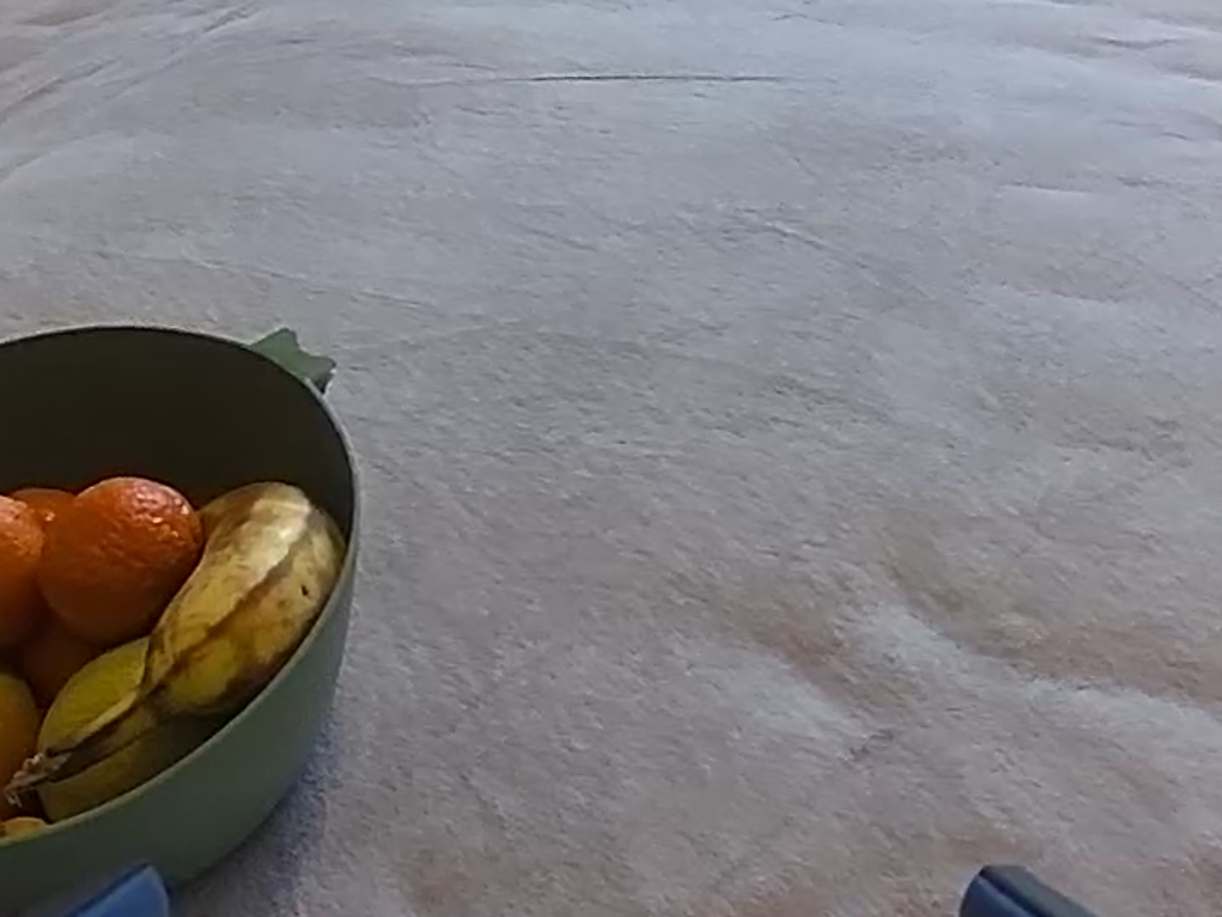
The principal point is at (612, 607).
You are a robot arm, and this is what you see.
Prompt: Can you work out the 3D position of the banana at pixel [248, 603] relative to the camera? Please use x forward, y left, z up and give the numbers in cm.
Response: (28.2, 7.2, -0.7)

